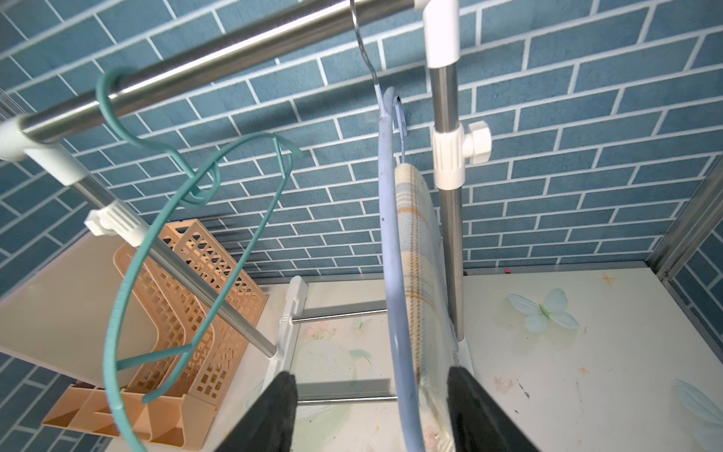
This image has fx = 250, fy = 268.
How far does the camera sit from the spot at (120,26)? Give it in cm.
37
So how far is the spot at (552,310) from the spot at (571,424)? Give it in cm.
18
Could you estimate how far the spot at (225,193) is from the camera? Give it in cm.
57
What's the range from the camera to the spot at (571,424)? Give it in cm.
39
